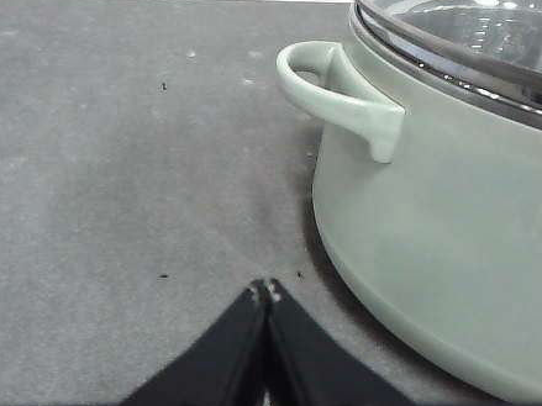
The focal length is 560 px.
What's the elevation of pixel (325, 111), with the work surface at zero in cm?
About 11.5 cm
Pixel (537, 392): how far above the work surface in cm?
About 3.0 cm
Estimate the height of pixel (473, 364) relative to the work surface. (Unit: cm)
About 2.8 cm
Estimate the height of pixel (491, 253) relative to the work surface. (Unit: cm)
About 8.2 cm
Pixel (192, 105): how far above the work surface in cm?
About 0.0 cm
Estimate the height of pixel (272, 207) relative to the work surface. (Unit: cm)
About 0.0 cm
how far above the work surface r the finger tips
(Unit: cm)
About 11.6 cm
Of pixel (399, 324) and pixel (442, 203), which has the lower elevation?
Pixel (399, 324)
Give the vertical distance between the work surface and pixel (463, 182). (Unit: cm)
About 10.4 cm
